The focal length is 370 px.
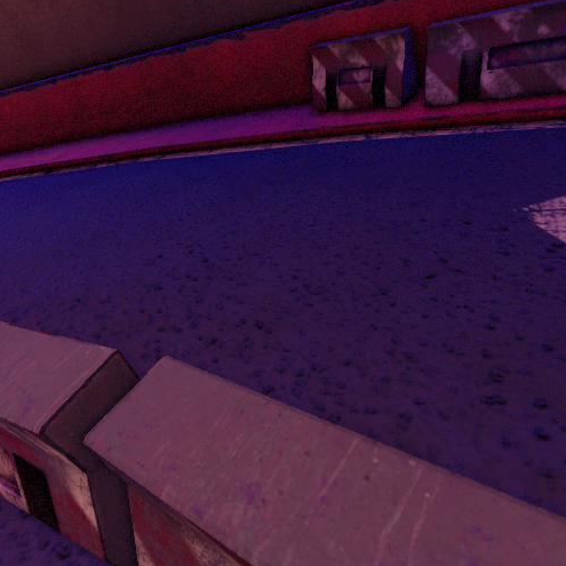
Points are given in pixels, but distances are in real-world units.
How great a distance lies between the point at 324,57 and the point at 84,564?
630 cm

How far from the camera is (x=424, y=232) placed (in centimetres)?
289

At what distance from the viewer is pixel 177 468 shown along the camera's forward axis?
82 cm

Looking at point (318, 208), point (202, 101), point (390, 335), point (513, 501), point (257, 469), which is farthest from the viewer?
point (202, 101)

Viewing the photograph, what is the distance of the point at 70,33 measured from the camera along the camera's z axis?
26.4ft

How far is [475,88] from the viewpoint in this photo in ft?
15.5

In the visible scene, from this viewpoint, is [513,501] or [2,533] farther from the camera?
[2,533]

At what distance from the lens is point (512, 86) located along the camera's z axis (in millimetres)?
4433

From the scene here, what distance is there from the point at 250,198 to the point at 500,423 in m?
3.34

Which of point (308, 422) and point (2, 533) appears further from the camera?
point (2, 533)

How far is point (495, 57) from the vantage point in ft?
14.5

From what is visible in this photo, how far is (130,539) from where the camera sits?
1312mm

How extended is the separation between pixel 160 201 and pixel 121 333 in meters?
2.50

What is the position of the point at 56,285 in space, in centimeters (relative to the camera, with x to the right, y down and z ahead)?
(-218, 3, 358)

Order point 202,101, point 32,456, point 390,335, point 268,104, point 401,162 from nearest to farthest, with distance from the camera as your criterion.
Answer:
1. point 32,456
2. point 390,335
3. point 401,162
4. point 268,104
5. point 202,101

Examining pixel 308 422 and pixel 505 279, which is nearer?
pixel 308 422

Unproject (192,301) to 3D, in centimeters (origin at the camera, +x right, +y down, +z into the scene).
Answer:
(-70, 15, 286)

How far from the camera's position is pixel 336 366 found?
6.69 ft

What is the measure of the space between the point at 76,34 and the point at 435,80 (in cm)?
761

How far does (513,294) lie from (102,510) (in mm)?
2312

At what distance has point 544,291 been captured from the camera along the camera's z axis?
2.13 meters

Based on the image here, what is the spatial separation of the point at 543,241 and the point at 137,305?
3.04 meters

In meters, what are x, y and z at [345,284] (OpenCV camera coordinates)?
(0.45, 0.01, 2.60)
